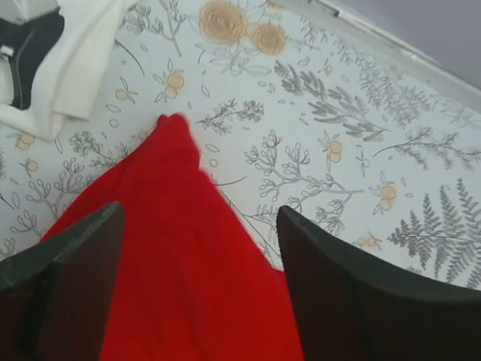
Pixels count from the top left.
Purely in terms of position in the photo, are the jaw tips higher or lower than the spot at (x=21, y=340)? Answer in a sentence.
In the photo, the jaw tips appear higher than the spot at (x=21, y=340).

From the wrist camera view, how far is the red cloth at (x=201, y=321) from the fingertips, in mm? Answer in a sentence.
The red cloth is 136mm away.

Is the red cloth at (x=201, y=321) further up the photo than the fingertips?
No.

